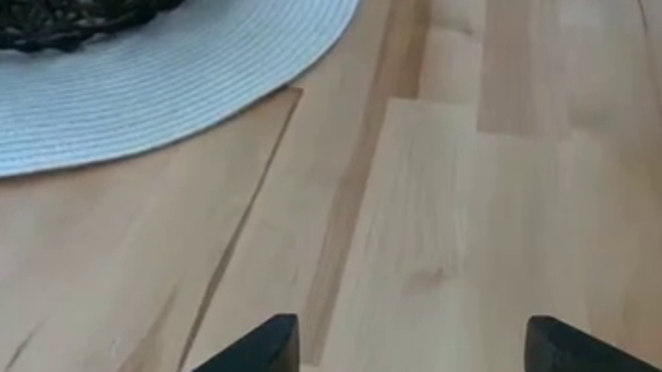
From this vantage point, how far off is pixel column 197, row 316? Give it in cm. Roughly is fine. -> About 21 centimeters.
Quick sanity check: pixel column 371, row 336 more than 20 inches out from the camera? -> No.
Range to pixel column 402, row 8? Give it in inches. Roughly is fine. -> About 15 inches.
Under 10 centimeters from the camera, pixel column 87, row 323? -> No.
